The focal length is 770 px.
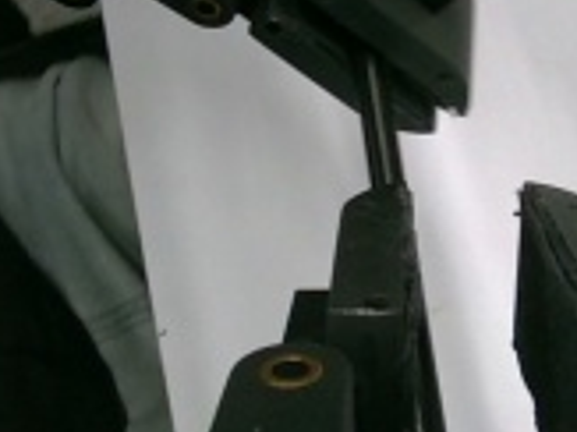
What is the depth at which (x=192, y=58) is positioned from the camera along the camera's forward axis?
0.229m

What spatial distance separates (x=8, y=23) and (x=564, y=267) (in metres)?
0.456

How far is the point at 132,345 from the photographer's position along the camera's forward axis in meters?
0.318

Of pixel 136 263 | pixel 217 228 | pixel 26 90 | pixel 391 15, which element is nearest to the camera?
pixel 391 15

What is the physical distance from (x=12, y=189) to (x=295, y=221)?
0.611 feet

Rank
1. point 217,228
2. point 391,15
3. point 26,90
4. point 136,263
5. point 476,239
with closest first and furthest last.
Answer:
point 391,15
point 476,239
point 217,228
point 136,263
point 26,90

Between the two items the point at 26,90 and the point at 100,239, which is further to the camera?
the point at 26,90

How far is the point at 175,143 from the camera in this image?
224mm

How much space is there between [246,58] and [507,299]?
0.331 feet

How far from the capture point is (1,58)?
45.8 centimetres

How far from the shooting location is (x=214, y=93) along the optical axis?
0.225 m

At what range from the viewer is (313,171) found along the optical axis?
21.0 centimetres

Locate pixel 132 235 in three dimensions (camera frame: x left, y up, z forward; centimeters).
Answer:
(6.2, -0.8, 32.6)

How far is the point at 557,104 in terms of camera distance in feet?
0.638

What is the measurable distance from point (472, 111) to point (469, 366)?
0.067 m

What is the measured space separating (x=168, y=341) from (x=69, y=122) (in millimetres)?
171

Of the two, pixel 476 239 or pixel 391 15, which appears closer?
pixel 391 15

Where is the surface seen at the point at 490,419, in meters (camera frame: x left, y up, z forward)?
(-0.049, -0.049, 0.181)

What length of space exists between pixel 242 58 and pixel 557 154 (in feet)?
0.306

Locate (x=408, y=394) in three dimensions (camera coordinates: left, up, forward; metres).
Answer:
(-0.013, -0.018, 0.079)

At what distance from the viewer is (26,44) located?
17.87 inches

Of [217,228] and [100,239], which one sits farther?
[100,239]

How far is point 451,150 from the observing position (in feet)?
0.657
